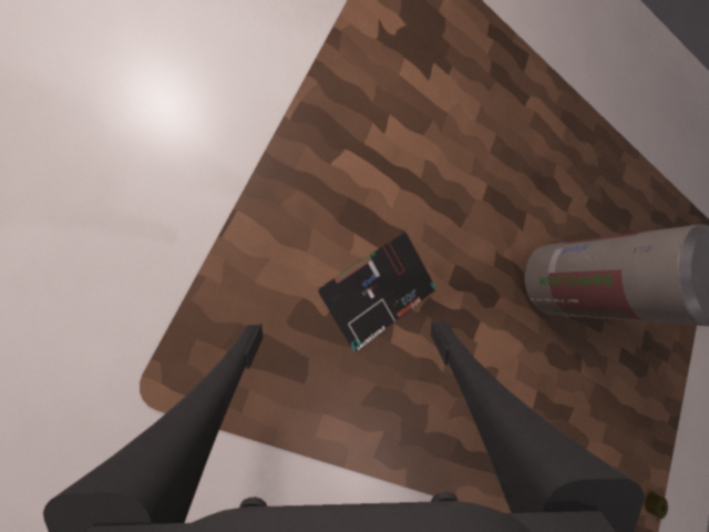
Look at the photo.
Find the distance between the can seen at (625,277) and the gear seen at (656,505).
Somewhere around 29.9 centimetres.
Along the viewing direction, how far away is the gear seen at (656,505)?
Roughly 36.6 centimetres.
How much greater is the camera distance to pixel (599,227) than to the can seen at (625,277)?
13.0 centimetres, approximately.
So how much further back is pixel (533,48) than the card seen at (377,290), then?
About 8.6 centimetres further away.
